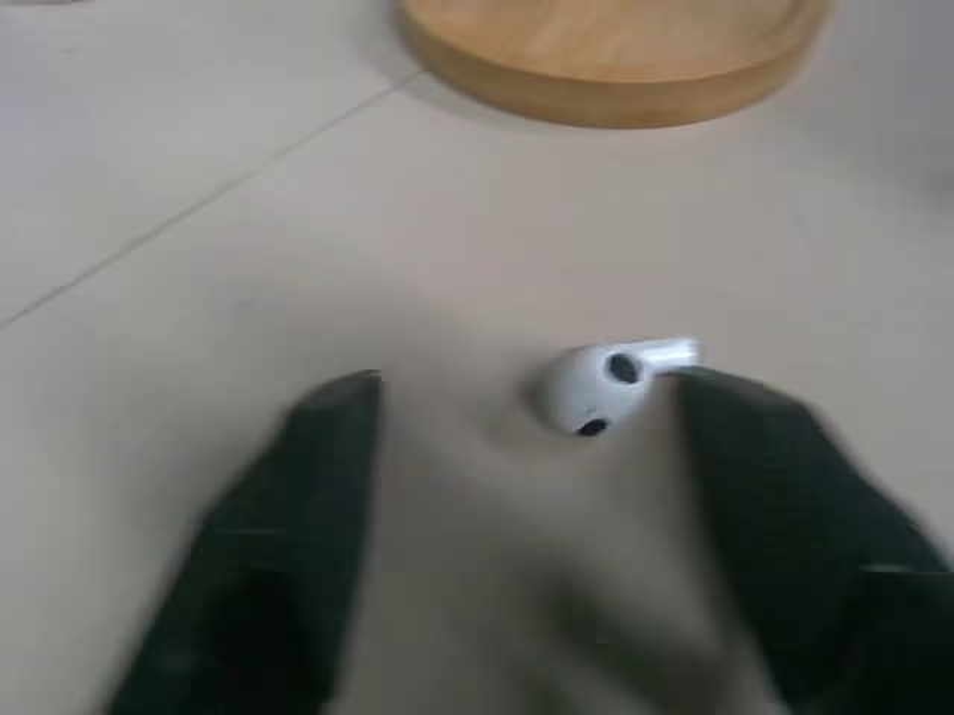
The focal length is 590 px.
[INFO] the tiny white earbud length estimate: 3cm
